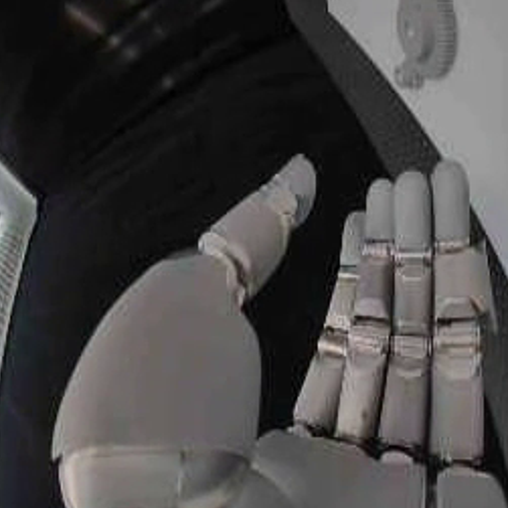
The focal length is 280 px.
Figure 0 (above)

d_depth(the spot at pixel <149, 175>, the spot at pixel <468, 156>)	1.00 m
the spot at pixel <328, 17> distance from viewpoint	0.36 m
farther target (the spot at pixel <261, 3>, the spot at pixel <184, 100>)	the spot at pixel <184, 100>
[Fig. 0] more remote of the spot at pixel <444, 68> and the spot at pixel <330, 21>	the spot at pixel <330, 21>
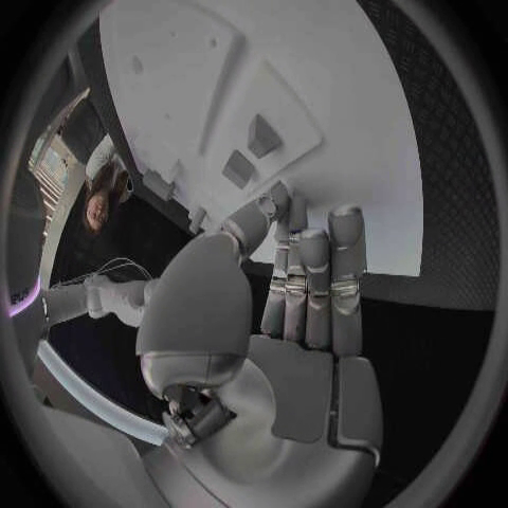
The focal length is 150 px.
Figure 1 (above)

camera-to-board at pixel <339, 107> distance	0.05 m
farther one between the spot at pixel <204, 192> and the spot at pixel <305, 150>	the spot at pixel <204, 192>
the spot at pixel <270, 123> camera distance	0.07 m
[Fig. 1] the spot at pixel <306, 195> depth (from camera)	0.12 m
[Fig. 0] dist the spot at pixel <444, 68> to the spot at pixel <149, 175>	1.18 m
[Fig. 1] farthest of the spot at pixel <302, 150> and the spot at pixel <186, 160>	the spot at pixel <186, 160>
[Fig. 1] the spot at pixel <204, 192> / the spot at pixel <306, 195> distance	0.15 m
